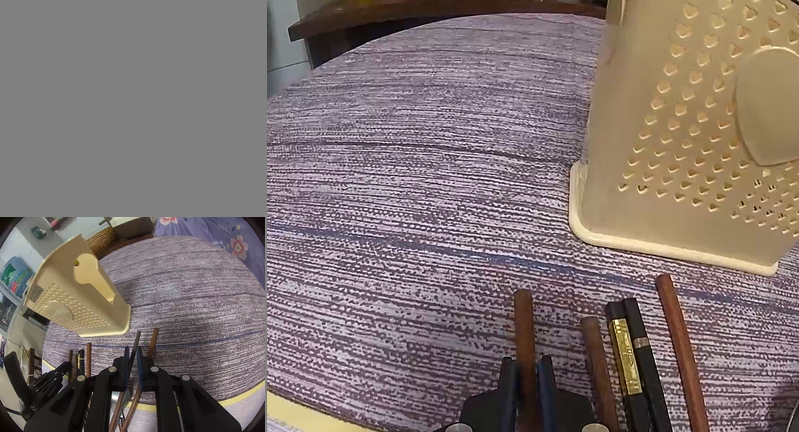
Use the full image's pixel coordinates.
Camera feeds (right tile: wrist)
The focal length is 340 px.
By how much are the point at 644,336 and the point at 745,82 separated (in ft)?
0.348

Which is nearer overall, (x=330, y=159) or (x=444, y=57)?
(x=330, y=159)

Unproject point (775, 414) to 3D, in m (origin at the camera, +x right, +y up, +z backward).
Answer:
(0.119, -0.088, -0.113)

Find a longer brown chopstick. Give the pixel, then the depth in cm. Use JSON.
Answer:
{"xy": [683, 353], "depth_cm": 12.8}

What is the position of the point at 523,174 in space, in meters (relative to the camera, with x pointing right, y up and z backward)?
(-0.006, 0.024, -0.196)

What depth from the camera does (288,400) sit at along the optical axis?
9.8 cm

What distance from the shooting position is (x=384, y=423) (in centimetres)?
10.1

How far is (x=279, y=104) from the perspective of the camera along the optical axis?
0.249m

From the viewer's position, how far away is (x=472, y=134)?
219mm

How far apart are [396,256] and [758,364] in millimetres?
185

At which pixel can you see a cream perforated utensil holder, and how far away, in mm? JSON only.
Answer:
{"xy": [738, 119], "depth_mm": 103}

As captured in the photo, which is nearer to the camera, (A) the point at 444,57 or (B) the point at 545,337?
(B) the point at 545,337

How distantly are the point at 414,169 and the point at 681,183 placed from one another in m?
0.144

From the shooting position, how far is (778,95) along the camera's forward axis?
0.299ft

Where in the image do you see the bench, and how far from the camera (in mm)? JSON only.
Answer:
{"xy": [371, 219], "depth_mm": 165}

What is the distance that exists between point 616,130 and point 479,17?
394 millimetres

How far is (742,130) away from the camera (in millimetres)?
106

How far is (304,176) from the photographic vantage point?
184 millimetres

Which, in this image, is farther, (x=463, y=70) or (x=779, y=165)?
(x=463, y=70)

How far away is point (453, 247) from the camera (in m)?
0.158
